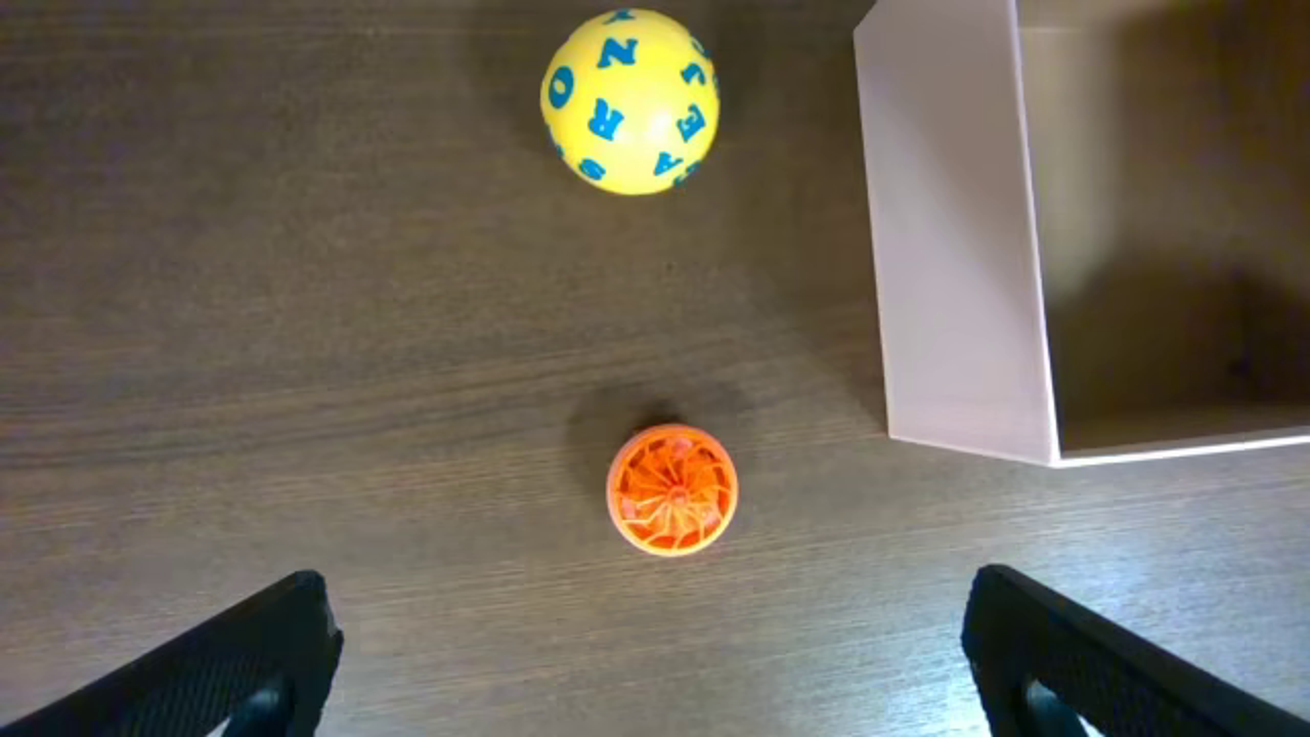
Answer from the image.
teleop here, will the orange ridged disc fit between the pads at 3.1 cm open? no
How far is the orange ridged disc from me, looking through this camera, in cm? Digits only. 25.7
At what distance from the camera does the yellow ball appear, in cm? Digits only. 22.4
